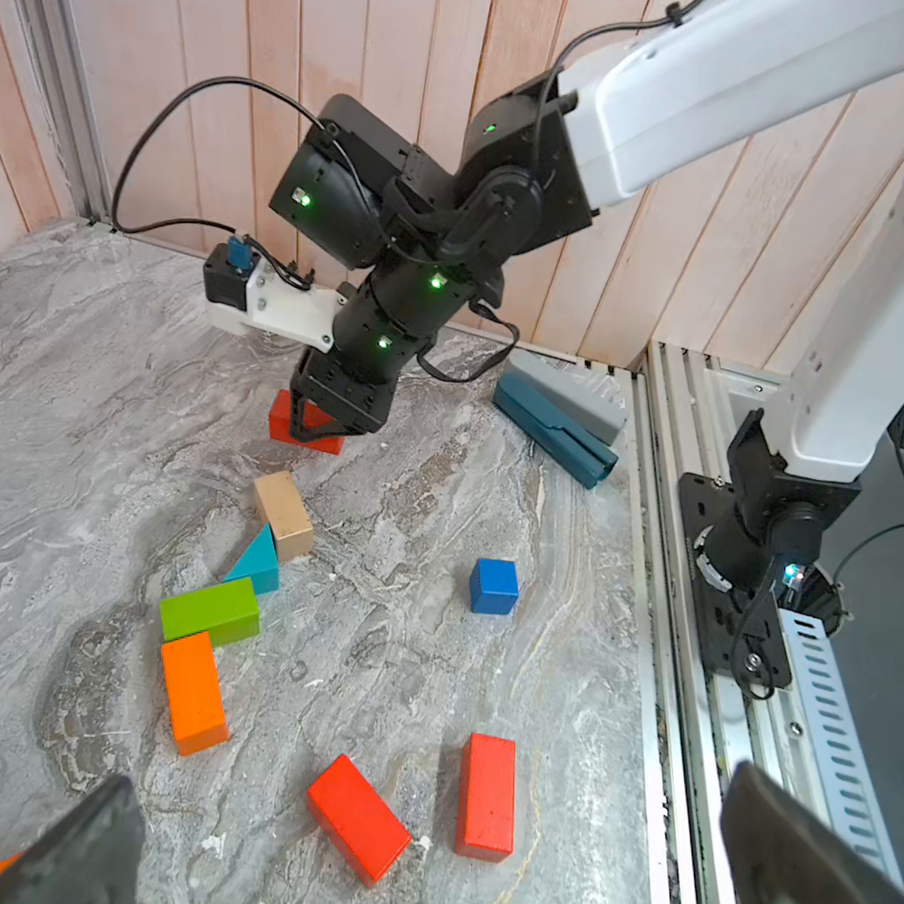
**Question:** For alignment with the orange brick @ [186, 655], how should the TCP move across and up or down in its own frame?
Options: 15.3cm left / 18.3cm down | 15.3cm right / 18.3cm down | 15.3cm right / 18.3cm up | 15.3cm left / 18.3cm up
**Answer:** 15.3cm left / 18.3cm down

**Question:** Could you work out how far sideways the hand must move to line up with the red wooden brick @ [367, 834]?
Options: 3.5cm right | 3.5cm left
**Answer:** 3.5cm left

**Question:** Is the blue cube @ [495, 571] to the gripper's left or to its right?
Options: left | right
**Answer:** right

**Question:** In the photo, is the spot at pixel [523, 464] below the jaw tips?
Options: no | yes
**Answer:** no

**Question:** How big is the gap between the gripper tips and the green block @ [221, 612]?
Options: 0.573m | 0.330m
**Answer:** 0.330m

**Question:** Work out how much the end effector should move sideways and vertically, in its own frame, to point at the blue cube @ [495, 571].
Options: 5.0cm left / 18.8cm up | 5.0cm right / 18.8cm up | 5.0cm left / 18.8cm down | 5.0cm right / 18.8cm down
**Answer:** 5.0cm right / 18.8cm down

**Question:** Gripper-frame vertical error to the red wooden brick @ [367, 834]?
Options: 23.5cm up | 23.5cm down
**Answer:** 23.5cm down

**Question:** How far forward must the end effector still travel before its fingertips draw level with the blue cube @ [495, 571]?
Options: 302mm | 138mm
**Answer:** 302mm

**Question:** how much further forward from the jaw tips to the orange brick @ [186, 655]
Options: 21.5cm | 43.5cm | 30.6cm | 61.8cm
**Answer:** 21.5cm

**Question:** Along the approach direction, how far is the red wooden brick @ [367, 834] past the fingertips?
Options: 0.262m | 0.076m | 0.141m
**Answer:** 0.141m

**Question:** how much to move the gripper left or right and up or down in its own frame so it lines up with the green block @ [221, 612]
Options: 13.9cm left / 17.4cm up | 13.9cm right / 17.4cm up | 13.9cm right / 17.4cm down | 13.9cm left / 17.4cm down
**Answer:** 13.9cm left / 17.4cm down

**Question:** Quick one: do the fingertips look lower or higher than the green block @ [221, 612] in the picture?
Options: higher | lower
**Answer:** lower

